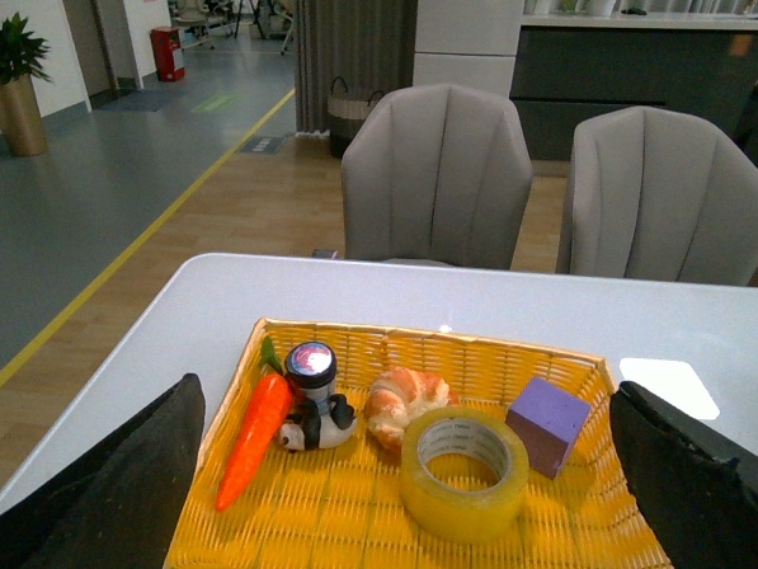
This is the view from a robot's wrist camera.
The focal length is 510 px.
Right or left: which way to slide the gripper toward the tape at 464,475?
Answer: Right.
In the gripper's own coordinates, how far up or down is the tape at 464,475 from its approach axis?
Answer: 318 millimetres down.
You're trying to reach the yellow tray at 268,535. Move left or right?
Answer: Left.
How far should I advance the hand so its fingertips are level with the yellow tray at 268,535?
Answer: Roughly 183 millimetres.
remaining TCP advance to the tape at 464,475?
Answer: Roughly 244 millimetres.
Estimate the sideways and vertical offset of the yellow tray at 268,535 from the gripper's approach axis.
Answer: 81 millimetres to the left and 317 millimetres down.
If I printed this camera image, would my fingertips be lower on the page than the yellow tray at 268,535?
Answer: No.
